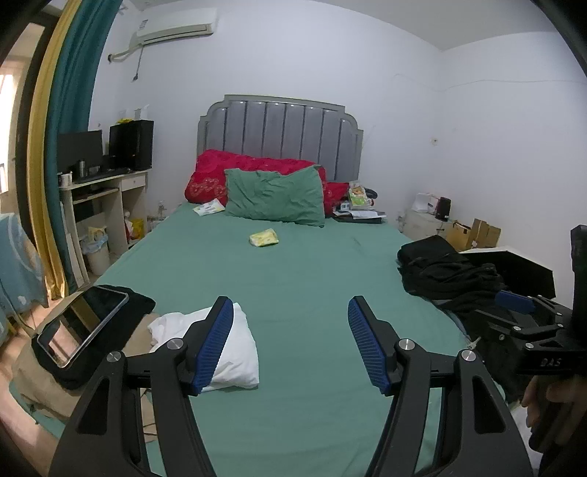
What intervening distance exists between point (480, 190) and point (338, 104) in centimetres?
160.9

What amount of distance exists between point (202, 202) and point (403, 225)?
2055mm

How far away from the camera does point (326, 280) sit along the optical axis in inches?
30.04

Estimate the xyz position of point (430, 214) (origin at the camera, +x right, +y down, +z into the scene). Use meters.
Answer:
(1.508, -0.278, 2.118)

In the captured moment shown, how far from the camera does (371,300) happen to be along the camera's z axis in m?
0.663

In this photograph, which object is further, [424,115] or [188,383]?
[424,115]

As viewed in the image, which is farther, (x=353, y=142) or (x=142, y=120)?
(x=353, y=142)

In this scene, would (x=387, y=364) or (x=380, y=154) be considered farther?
(x=380, y=154)

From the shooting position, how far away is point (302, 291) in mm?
687

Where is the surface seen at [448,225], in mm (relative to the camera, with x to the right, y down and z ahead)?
(1589, -144, 1893)

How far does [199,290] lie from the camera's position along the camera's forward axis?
0.629 m

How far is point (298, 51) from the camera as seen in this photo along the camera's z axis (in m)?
1.501

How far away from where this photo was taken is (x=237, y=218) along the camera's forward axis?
1.331 metres

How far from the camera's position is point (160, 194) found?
1821mm

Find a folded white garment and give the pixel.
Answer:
(228, 349)

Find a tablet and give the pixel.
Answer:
(84, 324)

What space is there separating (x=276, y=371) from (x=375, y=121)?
86.28 inches

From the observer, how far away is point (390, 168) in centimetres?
207.2

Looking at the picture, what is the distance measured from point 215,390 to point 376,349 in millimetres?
387
